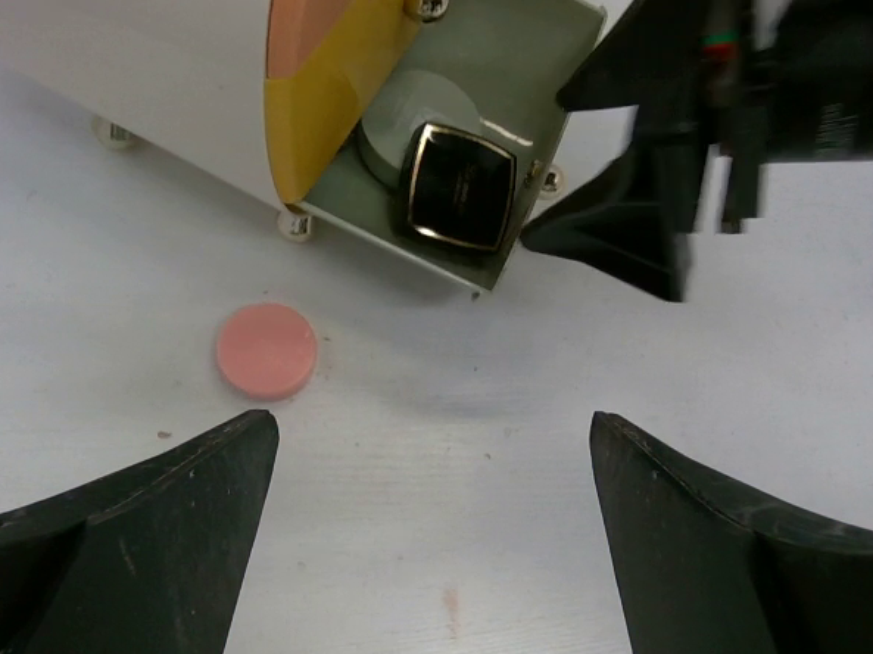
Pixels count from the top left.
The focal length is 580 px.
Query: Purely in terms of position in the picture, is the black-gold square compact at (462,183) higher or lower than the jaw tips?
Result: higher
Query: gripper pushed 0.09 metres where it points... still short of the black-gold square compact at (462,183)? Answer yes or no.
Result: yes
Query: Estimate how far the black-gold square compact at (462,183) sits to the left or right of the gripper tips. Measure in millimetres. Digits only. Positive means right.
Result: +11
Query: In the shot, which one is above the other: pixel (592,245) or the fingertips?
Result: pixel (592,245)
